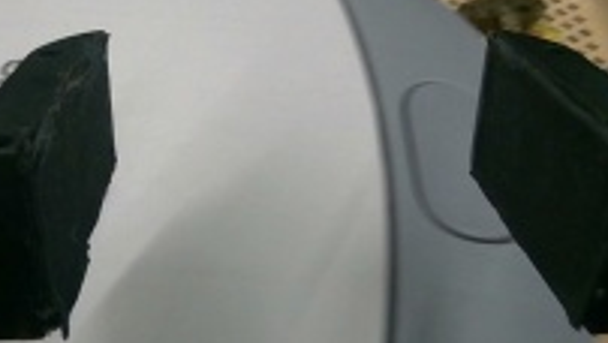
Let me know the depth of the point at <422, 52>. approx. 157 mm
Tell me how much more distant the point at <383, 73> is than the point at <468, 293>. approx. 33 mm
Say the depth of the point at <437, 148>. approx. 138 mm
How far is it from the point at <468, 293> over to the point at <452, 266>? approx. 5 mm
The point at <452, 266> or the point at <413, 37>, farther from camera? the point at <413, 37>
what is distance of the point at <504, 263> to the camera approx. 123 mm
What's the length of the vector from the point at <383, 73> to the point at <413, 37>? approx. 16 mm
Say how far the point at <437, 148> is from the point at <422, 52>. approx. 31 mm
